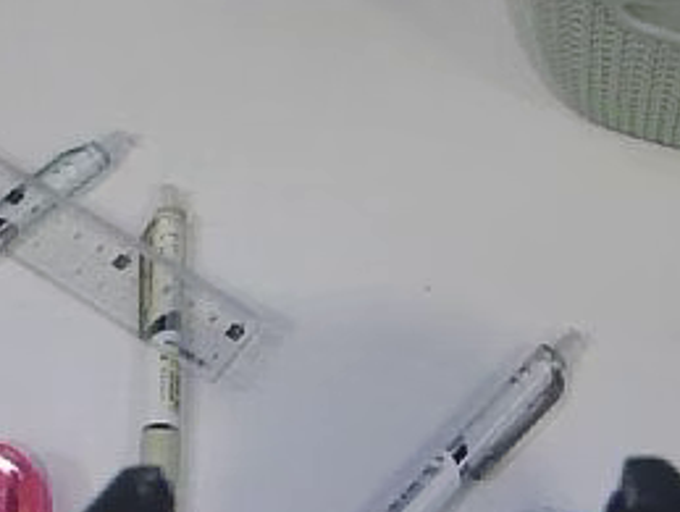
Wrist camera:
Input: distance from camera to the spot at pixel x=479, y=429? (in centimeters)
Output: Looks like 41.2cm.
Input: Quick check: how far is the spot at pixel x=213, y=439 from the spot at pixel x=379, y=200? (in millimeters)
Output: Just about 106mm.
